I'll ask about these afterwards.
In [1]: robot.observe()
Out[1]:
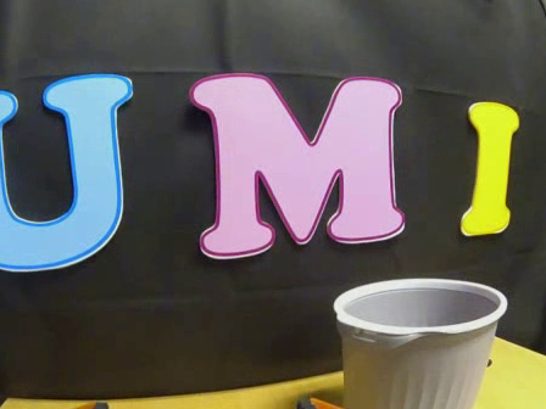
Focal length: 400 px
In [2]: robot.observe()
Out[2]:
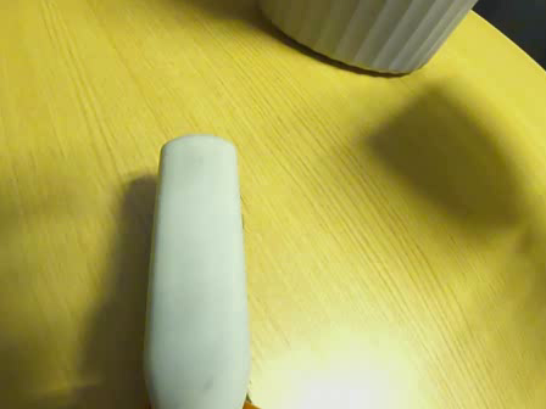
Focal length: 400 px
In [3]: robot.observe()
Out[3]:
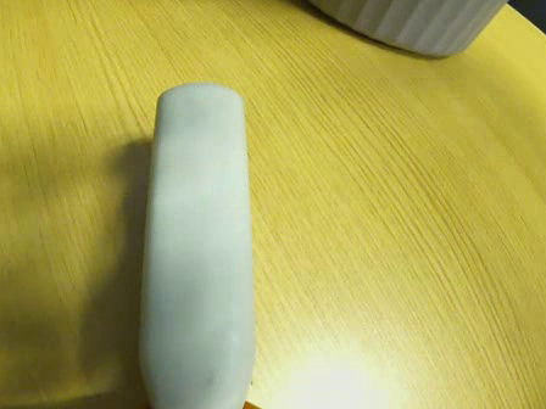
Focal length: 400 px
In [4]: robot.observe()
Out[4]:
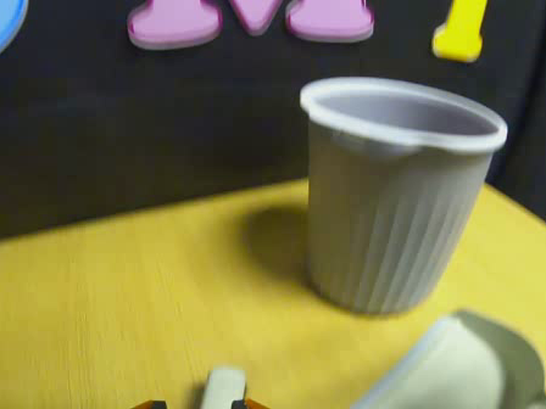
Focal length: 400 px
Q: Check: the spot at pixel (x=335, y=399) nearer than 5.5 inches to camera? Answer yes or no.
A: No.
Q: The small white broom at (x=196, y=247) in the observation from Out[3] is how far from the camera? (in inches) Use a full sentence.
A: The small white broom at (x=196, y=247) in the observation from Out[3] lies at roughly 4.4 inches from the camera.
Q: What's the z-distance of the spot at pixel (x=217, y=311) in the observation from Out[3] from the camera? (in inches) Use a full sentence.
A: The spot at pixel (x=217, y=311) in the observation from Out[3] lies at roughly 4.1 inches from the camera.
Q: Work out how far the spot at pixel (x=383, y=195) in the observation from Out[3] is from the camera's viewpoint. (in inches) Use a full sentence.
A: The camera's distance to the spot at pixel (x=383, y=195) in the observation from Out[3] comes out to 7.8 inches.
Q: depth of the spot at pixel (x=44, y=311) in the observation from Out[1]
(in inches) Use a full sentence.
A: In camera coordinates, the spot at pixel (x=44, y=311) in the observation from Out[1] has a depth of 18.0 inches.
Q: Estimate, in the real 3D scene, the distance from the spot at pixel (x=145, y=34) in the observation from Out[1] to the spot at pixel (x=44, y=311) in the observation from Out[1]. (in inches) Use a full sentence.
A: The spot at pixel (x=145, y=34) in the observation from Out[1] and the spot at pixel (x=44, y=311) in the observation from Out[1] are 18.3 inches apart.
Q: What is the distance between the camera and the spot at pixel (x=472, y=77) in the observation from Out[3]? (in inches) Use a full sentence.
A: The depth of the spot at pixel (x=472, y=77) in the observation from Out[3] is 11.4 inches.
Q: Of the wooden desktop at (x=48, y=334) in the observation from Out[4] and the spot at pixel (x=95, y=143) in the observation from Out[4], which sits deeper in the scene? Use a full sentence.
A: Of the wooden desktop at (x=48, y=334) in the observation from Out[4] and the spot at pixel (x=95, y=143) in the observation from Out[4], the more remote from the camera is the spot at pixel (x=95, y=143) in the observation from Out[4].
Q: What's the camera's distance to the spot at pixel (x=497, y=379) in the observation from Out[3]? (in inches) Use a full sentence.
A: Along the camera's viewing axis, the spot at pixel (x=497, y=379) in the observation from Out[3] is 6.8 inches out.
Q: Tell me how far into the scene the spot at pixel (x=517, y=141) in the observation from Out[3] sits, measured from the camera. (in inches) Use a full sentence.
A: The spot at pixel (x=517, y=141) in the observation from Out[3] sits 10.5 inches from the camera.
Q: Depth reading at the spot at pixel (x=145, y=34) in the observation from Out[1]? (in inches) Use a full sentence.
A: The range from the camera to the spot at pixel (x=145, y=34) in the observation from Out[1] is 18.4 inches.
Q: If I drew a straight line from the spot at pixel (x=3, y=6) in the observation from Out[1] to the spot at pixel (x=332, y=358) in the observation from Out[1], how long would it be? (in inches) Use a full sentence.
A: The distance separating the spot at pixel (x=3, y=6) in the observation from Out[1] and the spot at pixel (x=332, y=358) in the observation from Out[1] is roughly 32.6 inches.
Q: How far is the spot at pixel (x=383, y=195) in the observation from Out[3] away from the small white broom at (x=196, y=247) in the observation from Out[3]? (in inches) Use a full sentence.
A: The vector from the spot at pixel (x=383, y=195) in the observation from Out[3] to the small white broom at (x=196, y=247) in the observation from Out[3] has a length of 4.8 inches.
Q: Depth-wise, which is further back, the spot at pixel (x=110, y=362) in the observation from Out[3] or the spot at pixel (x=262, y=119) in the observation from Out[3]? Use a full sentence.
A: Looking at the spot at pixel (x=110, y=362) in the observation from Out[3] and the spot at pixel (x=262, y=119) in the observation from Out[3], the one further back is the spot at pixel (x=262, y=119) in the observation from Out[3].
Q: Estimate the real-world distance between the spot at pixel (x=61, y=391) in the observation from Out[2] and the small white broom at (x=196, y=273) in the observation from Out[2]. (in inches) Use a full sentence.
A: The Euclidean distance from the spot at pixel (x=61, y=391) in the observation from Out[2] to the small white broom at (x=196, y=273) in the observation from Out[2] measures 3.4 inches.
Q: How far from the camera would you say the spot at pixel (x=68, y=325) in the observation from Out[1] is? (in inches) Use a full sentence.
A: The distance between the lens and the spot at pixel (x=68, y=325) in the observation from Out[1] is 18.6 inches.
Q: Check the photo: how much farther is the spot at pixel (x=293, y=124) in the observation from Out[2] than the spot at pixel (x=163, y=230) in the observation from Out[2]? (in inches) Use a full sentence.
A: The distance from the camera to the spot at pixel (x=293, y=124) in the observation from Out[2] exceeds that to the spot at pixel (x=163, y=230) in the observation from Out[2] by 4.4 inches.
